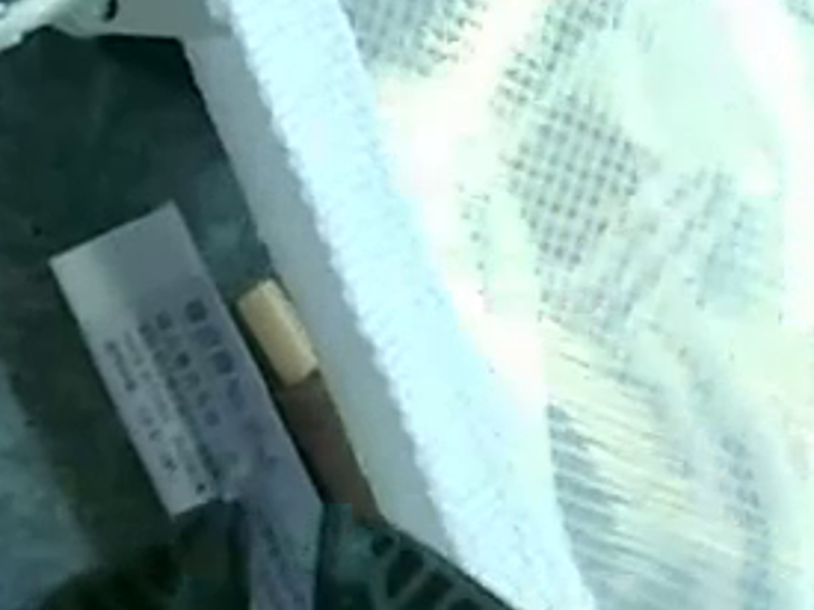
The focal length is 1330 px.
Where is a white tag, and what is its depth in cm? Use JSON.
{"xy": [176, 365], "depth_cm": 14.5}
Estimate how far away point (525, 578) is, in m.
0.138
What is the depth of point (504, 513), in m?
0.138
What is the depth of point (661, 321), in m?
0.161
